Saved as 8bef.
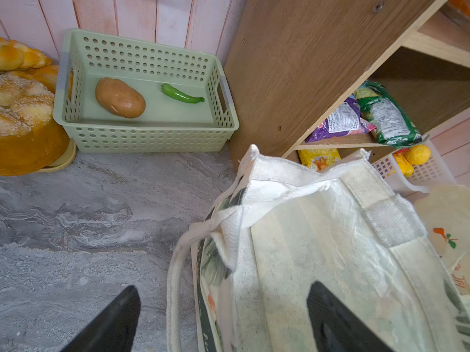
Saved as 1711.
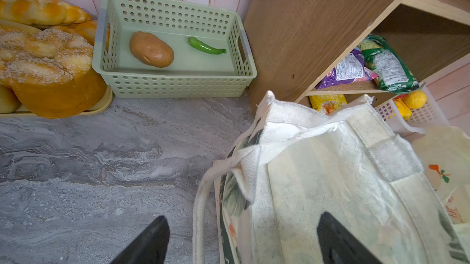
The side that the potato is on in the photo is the left.
